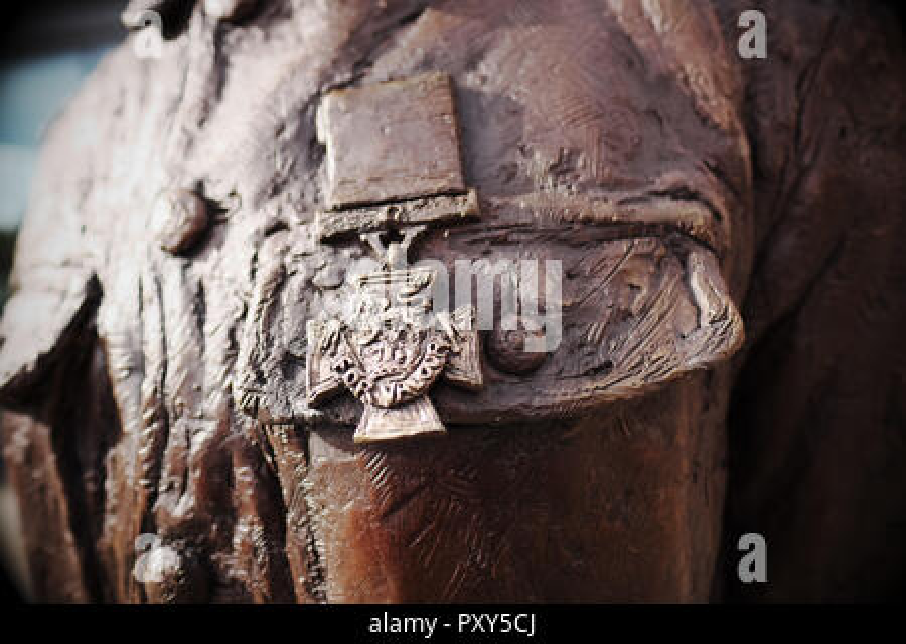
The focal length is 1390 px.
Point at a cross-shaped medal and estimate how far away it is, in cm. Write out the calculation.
Position in the image: (391, 216)
Edge pixels: (391, 83), (391, 437)
Size in pixels = 437 - 83 = 354 px
True size ~ 8.9 cm
Distance = focal length * true size / size in pixels = 1390 * 8.9 / 354 = 34.9 cm
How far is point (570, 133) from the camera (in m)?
0.359
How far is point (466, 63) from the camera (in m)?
0.367
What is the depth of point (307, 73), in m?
0.375
